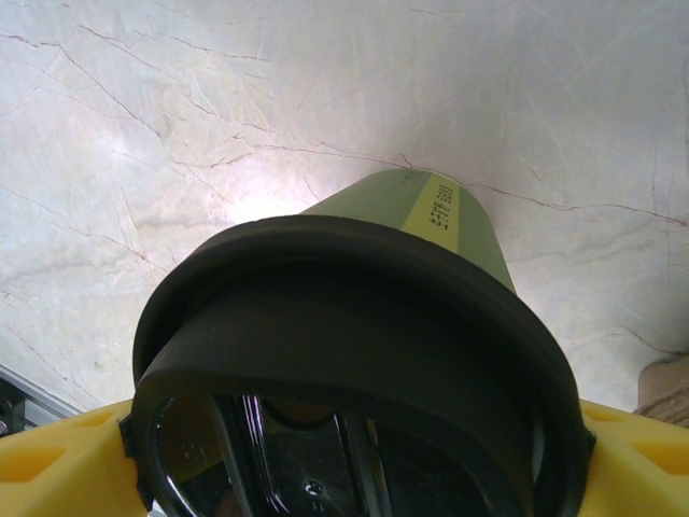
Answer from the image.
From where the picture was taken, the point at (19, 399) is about 12 in away.
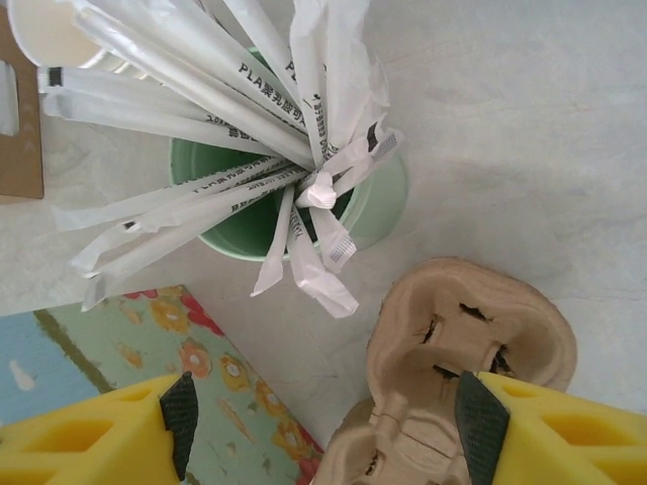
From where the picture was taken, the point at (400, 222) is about 13 in away.
